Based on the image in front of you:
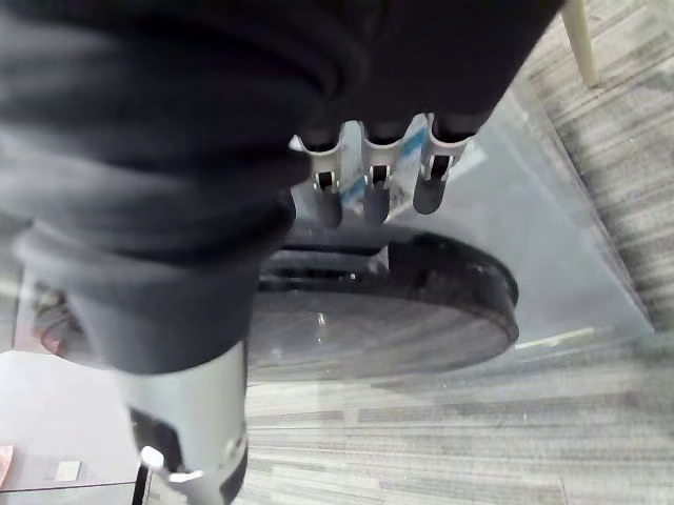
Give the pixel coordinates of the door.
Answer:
[391, 315]

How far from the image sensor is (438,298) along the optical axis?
229 mm

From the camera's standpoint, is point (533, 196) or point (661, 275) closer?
point (533, 196)

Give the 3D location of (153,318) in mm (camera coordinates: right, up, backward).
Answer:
(-31, -9, -62)

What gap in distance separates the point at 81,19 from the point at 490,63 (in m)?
0.069

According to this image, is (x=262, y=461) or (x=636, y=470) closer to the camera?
(x=636, y=470)

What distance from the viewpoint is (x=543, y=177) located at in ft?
0.609

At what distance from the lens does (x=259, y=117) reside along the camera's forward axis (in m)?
0.053

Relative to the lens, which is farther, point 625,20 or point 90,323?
point 625,20

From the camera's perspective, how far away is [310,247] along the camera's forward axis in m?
0.239

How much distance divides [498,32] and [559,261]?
0.253 metres

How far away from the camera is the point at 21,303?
1.025 ft

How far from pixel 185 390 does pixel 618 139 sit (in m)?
0.688

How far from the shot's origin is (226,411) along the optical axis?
8.7 cm

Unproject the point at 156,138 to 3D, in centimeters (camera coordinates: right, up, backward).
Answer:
(-2.3, 1.8, -4.6)

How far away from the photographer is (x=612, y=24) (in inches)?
21.22

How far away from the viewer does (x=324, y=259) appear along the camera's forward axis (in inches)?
8.47

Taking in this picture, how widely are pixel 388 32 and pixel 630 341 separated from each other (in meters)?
0.589
